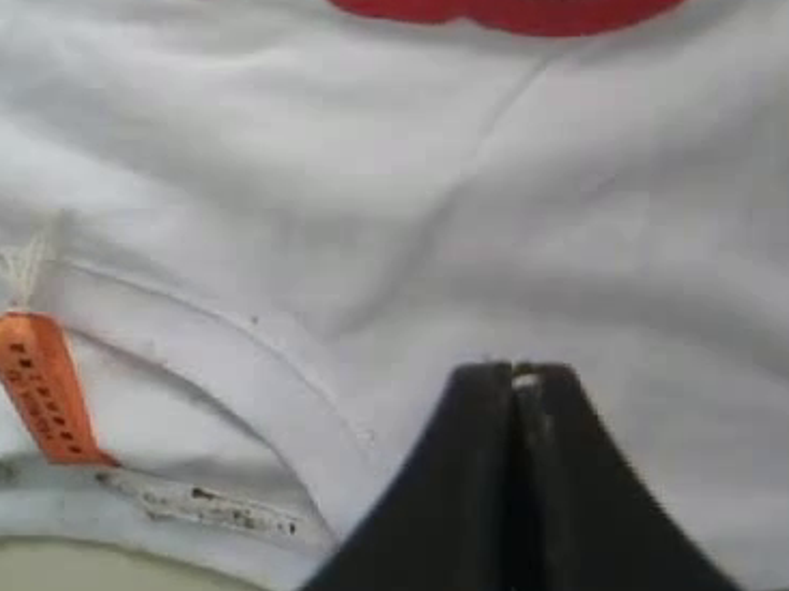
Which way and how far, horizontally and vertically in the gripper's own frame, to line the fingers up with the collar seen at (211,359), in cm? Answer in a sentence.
Move the gripper 7.9 centimeters to the left and 7.4 centimeters down.
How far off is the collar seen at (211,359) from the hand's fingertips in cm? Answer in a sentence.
I estimate 17.7 centimeters.
